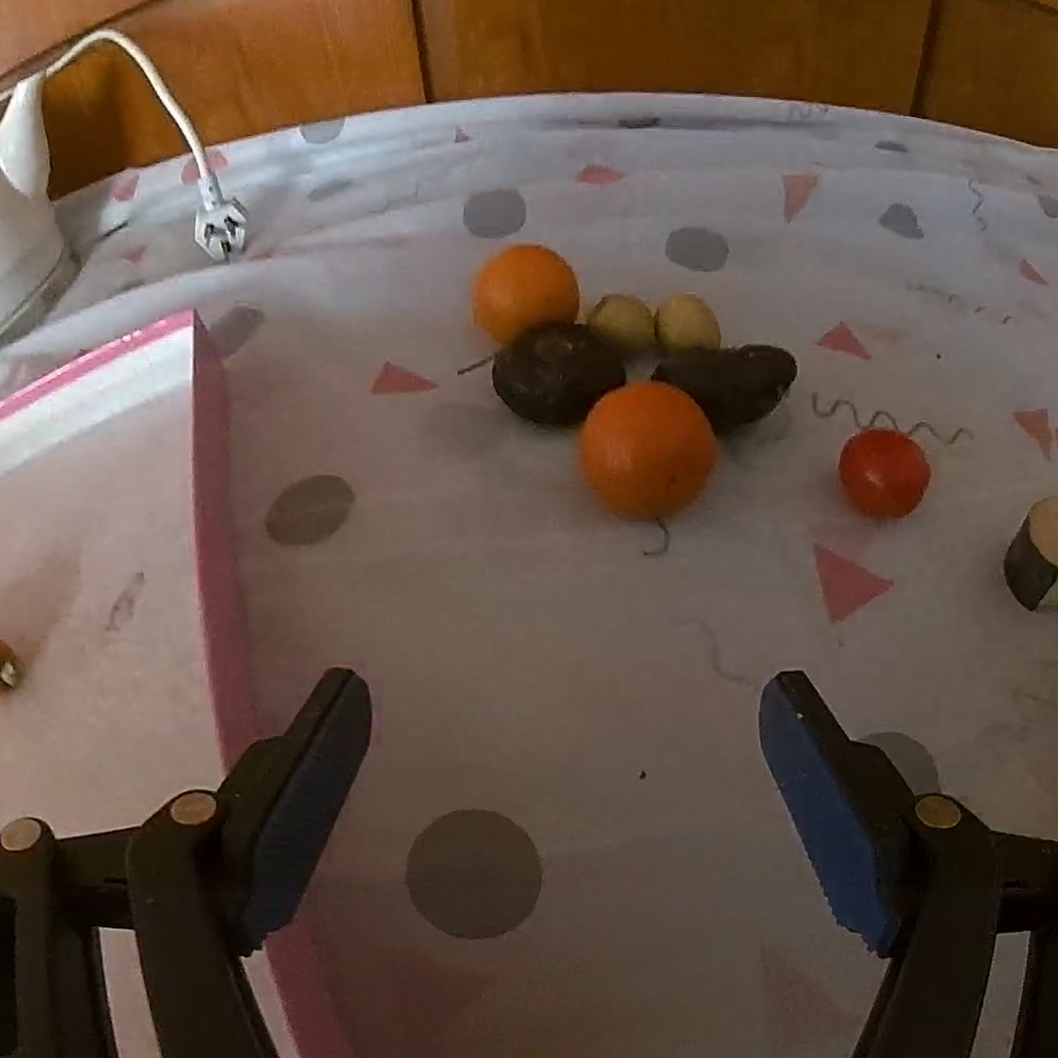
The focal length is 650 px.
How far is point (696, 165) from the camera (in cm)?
34.5
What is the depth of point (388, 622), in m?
0.167
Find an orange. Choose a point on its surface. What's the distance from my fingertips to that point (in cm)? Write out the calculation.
Where the fingertips would meet: pixel (562, 668), depth ~ 13.1 cm
Orange: pixel (647, 440), depth ~ 17.2 cm
Ahead = object depth - fingertip depth = 17.2 - 13.1 = 4.1 cm
Right of the fingertips ~ 2.3 cm
Down from the fingertips ~ -5.1 cm
Total distance = sqrt(ahead**2 + right**2 + down**2) = sqrt(4.1**2 + 2.3**2 + (-5.1)**2) = 6.9 cm
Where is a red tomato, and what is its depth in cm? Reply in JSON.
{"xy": [881, 468], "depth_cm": 18.0}
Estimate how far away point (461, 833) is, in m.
0.132
